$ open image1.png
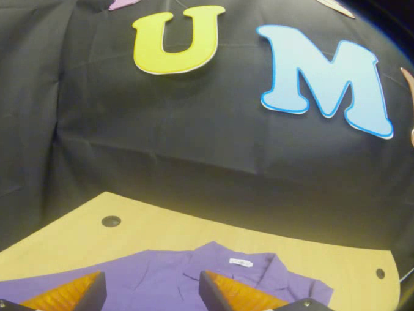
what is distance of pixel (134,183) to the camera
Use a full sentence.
In this image, the depth of pixel (134,183) is roughly 56.7 centimeters.
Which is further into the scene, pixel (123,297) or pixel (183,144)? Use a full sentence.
When pixel (123,297) and pixel (183,144) are compared by camera distance, the farther is pixel (183,144).
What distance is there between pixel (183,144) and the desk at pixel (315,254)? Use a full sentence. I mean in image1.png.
The actual distance between pixel (183,144) and the desk at pixel (315,254) is close to 47.0 centimeters.
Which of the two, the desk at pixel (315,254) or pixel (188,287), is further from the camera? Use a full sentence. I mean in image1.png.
Looking at the desk at pixel (315,254) and pixel (188,287), the one further back is the desk at pixel (315,254).
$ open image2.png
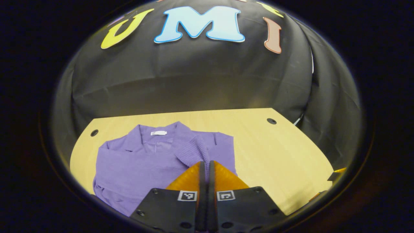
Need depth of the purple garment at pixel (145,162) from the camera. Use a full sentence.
The purple garment at pixel (145,162) lies at roughly 20.8 centimeters from the camera.
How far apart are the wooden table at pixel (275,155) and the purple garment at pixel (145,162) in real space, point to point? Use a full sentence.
Measured point to point, the wooden table at pixel (275,155) and the purple garment at pixel (145,162) are 36.4 centimeters apart.
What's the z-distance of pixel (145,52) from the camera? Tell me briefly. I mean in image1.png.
Along the camera's viewing axis, pixel (145,52) is 50.1 centimeters out.
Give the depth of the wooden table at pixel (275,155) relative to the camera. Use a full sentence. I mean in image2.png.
The picture puts the wooden table at pixel (275,155) at a depth of 24.9 centimeters.
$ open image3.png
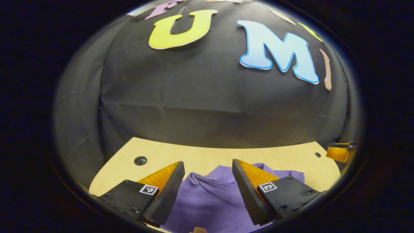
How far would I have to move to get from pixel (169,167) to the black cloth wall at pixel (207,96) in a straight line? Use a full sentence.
The distance of pixel (169,167) from the black cloth wall at pixel (207,96) is about 29.9 centimeters.
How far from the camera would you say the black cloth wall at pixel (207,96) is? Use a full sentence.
The picture puts the black cloth wall at pixel (207,96) at a depth of 36.2 centimeters.
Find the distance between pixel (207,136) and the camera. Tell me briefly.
Pixel (207,136) is at a depth of 42.8 centimeters.
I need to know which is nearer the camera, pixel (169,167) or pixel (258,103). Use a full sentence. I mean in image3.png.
From the camera's viewpoint, the closer of pixel (169,167) and pixel (258,103) is pixel (169,167).
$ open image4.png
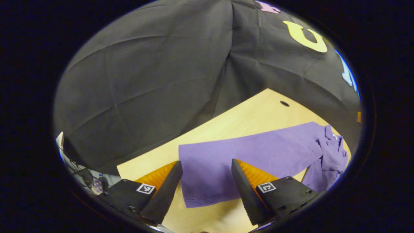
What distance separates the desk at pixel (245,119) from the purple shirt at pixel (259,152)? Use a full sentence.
The actual distance between the desk at pixel (245,119) and the purple shirt at pixel (259,152) is close to 13.8 centimeters.
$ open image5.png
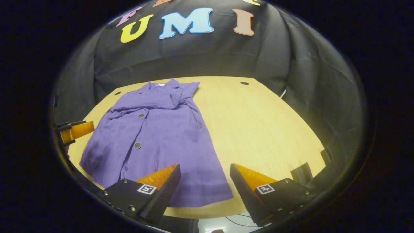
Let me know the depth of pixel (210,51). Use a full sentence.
In this image, the depth of pixel (210,51) is roughly 50.8 centimeters.
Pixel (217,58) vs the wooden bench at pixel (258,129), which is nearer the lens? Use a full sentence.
Comparing pixel (217,58) with the wooden bench at pixel (258,129), the nearer to the camera is the wooden bench at pixel (258,129).
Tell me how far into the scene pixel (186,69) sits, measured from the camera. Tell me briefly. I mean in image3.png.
From the lens, pixel (186,69) is about 33.6 centimeters away.
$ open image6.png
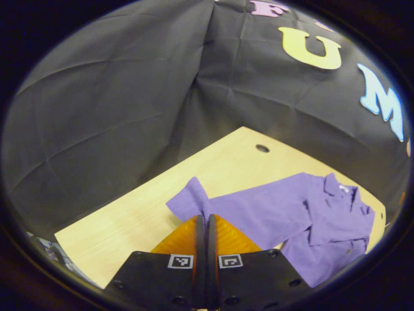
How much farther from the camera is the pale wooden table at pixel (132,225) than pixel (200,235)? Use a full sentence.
The offset in depth of the pale wooden table at pixel (132,225) relative to pixel (200,235) is 8.8 centimeters.
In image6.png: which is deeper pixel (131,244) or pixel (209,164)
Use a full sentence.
From the camera's viewpoint, the farther of pixel (131,244) and pixel (209,164) is pixel (209,164).
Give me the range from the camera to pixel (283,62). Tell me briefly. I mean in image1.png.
In camera coordinates, pixel (283,62) has a depth of 40.2 centimeters.
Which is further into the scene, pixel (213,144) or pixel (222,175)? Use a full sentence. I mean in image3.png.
When pixel (213,144) and pixel (222,175) are compared by camera distance, the farther is pixel (213,144).
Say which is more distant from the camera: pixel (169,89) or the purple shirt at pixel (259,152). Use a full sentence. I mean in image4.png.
Out of pixel (169,89) and the purple shirt at pixel (259,152), the one further from the camera is pixel (169,89).
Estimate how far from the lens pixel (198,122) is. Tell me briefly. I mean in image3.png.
Pixel (198,122) is at a depth of 40.9 centimeters.
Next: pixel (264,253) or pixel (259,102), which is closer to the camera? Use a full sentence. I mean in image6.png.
In the depth comparison of pixel (264,253) and pixel (259,102), the closer one is pixel (264,253).
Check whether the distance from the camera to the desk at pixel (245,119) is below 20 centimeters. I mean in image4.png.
Nope
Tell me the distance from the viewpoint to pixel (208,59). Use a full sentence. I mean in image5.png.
Judging by eye, pixel (208,59) is 55.0 centimeters from the camera.
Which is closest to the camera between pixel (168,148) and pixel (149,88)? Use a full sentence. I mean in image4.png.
Weighing pixel (168,148) against pixel (149,88) for camera distance, the nearer is pixel (168,148).
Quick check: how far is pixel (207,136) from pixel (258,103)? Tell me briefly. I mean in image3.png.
The distance of pixel (207,136) from pixel (258,103) is about 25.3 centimeters.
